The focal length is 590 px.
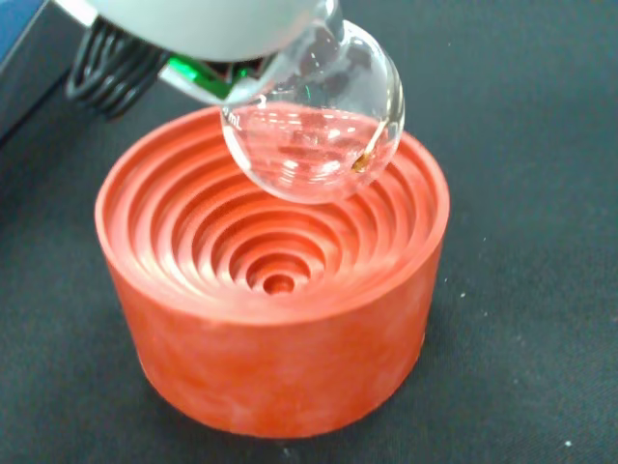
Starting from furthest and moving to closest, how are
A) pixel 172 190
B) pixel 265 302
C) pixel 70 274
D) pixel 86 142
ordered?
pixel 86 142 → pixel 70 274 → pixel 172 190 → pixel 265 302

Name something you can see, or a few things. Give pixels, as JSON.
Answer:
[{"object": "clear glass bulb", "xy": [315, 130]}]

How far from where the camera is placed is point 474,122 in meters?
0.276

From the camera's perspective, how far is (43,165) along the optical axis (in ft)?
0.815

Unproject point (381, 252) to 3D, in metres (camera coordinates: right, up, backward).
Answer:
(0.020, -0.006, -0.163)

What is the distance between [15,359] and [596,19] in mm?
360

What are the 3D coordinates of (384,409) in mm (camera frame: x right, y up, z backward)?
(21, -50, -167)

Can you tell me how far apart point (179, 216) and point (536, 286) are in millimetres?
121

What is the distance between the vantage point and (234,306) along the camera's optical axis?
0.441 feet

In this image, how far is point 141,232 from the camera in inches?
6.34

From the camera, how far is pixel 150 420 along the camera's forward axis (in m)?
0.164

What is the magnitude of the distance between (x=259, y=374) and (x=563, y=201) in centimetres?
15.3

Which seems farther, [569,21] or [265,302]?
[569,21]

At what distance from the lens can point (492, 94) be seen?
11.62 inches

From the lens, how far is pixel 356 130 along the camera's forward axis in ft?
0.482

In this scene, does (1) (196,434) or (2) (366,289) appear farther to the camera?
(1) (196,434)

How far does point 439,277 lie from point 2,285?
148 millimetres

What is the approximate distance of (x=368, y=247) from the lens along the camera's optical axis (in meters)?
0.170
